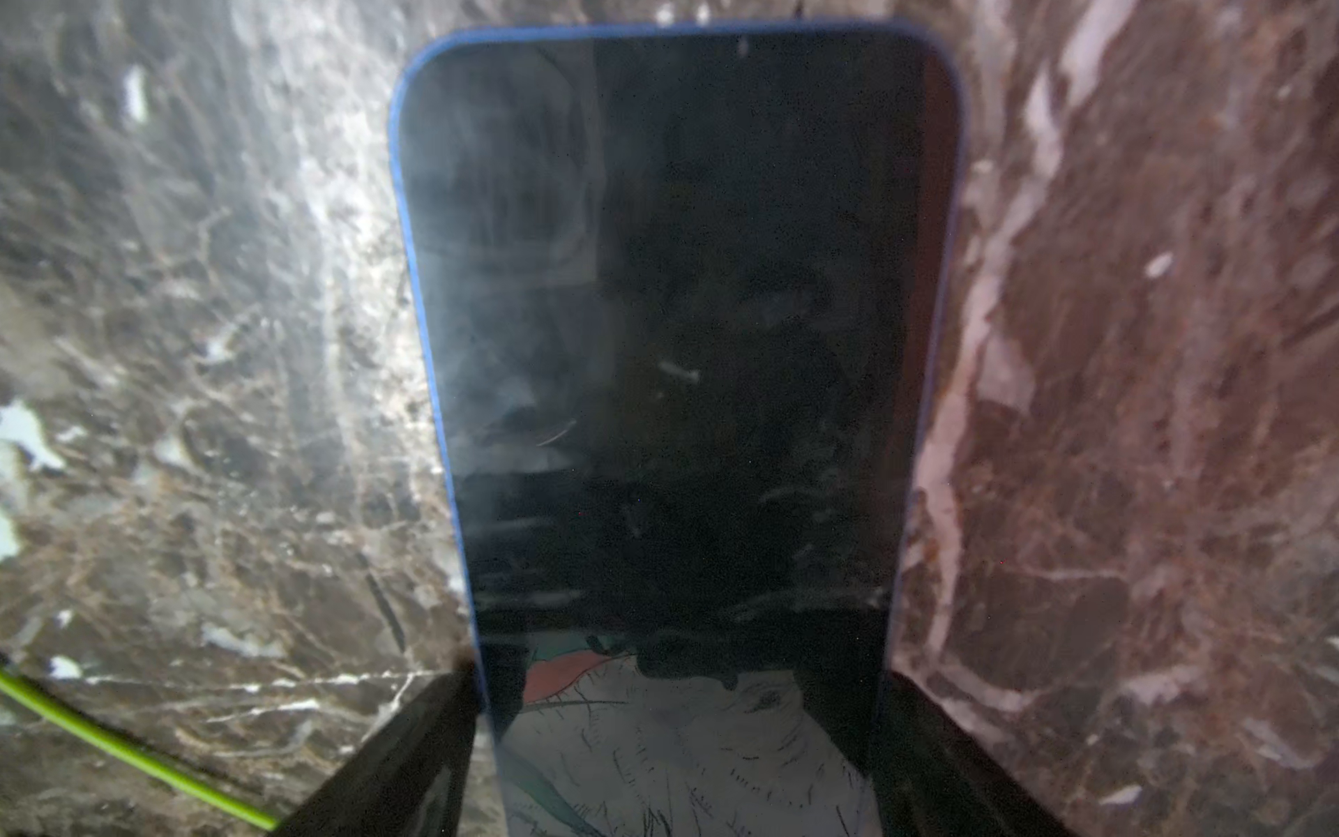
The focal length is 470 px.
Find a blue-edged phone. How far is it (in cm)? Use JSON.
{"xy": [674, 326], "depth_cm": 7.0}
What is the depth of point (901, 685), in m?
0.086
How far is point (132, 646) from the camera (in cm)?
9.3
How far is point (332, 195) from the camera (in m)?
0.066
